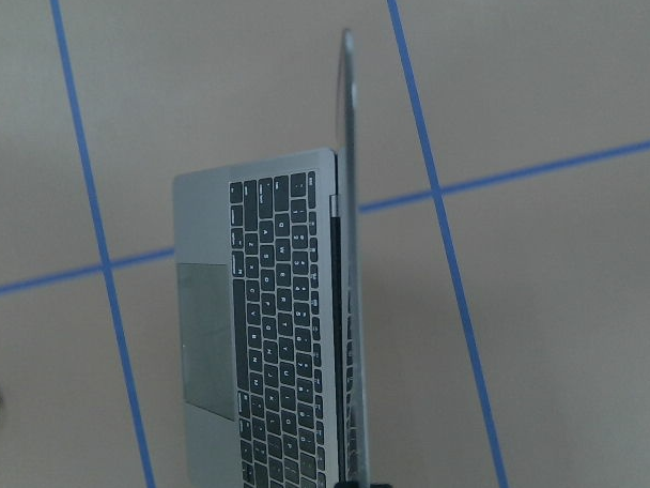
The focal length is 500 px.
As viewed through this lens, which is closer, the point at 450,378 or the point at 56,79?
the point at 450,378

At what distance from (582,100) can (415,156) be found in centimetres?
20.0

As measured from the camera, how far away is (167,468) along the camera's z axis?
57.7cm

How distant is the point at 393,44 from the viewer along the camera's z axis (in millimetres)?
578

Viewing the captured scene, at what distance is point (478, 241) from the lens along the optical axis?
56.7 cm

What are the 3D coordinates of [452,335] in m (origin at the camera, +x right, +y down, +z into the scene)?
(0.146, 0.104, 0.565)

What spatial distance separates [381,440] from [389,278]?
0.184 m

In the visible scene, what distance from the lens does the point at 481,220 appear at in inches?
22.34

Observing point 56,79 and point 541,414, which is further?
point 56,79

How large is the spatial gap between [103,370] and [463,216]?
45.7 centimetres

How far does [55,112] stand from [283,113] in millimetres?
276

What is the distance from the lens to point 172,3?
0.596 m

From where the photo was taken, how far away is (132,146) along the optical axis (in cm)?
59.2

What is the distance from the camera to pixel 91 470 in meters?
0.582

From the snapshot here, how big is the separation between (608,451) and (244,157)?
532 millimetres

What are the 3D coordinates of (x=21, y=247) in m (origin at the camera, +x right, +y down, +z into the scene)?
(-0.362, 0.004, 0.594)

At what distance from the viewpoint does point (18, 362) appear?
1.936 feet

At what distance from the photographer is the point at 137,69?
1.954 feet

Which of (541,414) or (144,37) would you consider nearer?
(541,414)

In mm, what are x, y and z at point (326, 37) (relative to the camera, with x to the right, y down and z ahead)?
(2, -241, 582)

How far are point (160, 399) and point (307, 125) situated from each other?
0.363 meters
